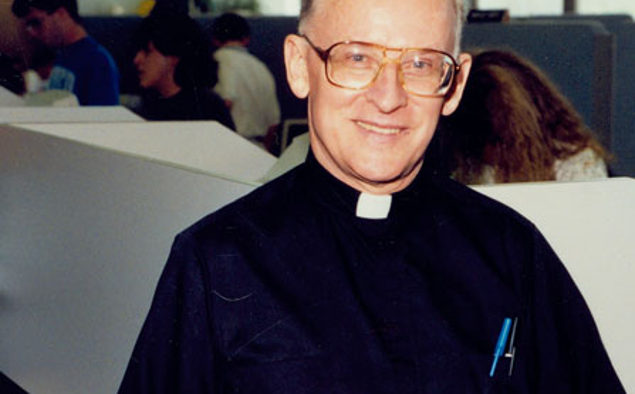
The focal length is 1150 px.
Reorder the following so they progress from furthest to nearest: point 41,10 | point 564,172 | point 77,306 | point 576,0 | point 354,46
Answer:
1. point 576,0
2. point 41,10
3. point 564,172
4. point 77,306
5. point 354,46

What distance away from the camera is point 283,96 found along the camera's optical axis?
607 cm

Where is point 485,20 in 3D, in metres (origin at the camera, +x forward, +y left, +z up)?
(4.44, -0.64, 0.67)

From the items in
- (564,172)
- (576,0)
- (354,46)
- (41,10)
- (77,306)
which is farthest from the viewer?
(576,0)

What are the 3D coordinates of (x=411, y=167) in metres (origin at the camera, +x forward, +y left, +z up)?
(1.09, -0.09, 0.03)

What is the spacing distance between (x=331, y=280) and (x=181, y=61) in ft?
8.04

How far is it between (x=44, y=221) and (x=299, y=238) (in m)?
1.08

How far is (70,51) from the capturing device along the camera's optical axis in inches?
141

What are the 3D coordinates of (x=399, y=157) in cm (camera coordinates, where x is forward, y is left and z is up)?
(107, -8, 4)

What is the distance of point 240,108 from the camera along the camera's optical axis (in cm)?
499

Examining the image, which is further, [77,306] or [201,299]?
[77,306]

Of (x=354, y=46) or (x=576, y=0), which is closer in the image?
(x=354, y=46)

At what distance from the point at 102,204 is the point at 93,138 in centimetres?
73

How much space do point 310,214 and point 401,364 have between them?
0.57 feet

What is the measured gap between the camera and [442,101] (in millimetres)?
1073

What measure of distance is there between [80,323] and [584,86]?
235 centimetres

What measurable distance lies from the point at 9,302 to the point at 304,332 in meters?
1.30

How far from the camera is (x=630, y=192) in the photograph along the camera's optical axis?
1427mm

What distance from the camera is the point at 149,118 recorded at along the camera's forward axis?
11.5ft

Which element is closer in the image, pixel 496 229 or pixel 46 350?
pixel 496 229

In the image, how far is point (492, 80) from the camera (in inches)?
97.2

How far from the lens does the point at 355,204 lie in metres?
1.12

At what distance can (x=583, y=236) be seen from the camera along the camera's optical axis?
4.59 feet
